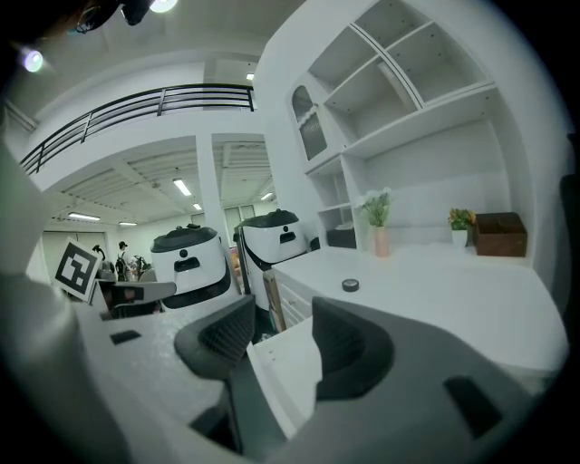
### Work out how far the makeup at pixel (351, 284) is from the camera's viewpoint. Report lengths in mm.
352 millimetres

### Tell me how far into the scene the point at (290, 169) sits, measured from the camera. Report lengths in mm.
1448 millimetres

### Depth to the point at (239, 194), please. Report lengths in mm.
4164 millimetres

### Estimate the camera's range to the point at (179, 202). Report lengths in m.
3.845 metres

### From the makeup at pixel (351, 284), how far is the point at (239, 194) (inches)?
170.5 inches

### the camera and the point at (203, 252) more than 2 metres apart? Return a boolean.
false

